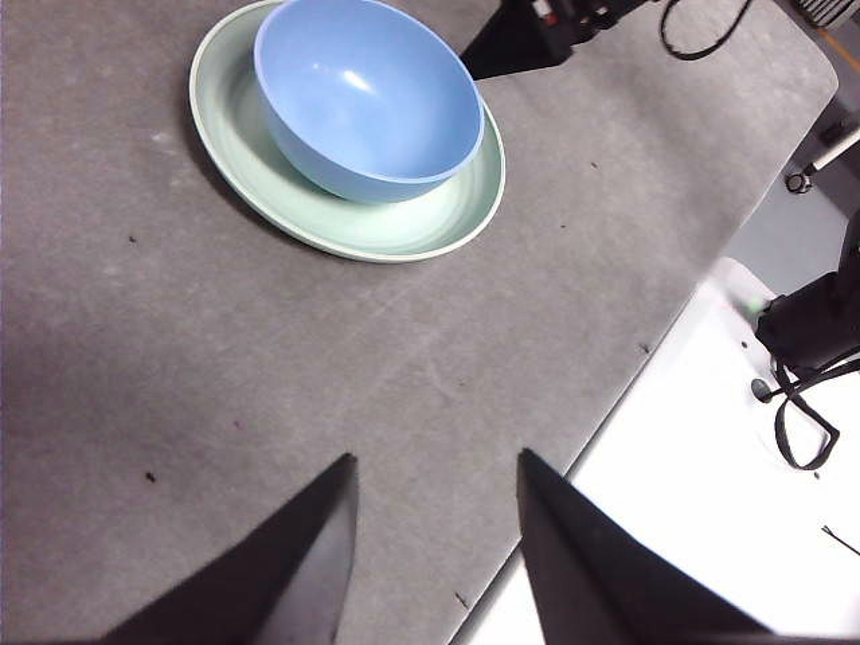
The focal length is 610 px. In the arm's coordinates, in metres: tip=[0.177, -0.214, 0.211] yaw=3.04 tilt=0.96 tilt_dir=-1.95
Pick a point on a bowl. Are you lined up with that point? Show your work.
Bowl: pixel (364, 96)
Going straight down, the gripper lands at: (292, 596)
Error right in the picture: about 0.007 m
Error up in the picture: about 0.305 m
Picture right, in the arm's axes = (cos(yaw), sin(yaw)) = (cos(3.04), sin(3.04)) = (-0.995, 0.101)
Picture up, in the arm's axes = (-sin(yaw), cos(yaw)) = (-0.101, -0.995)
Move = error right * picture right + error up * picture up = 0.007 * (-0.995, 0.101) + 0.305 * (-0.101, -0.995) = (-0.038, -0.303) m
Goal = tip + move = (0.177, -0.214) + (-0.038, -0.303) = (0.139, -0.517) m
Length of the move = sqrt((-0.038)^2 + (-0.303)^2) = 0.305 m
Lined up (within 0.02 m)? 0.305 >= 0.02, so no
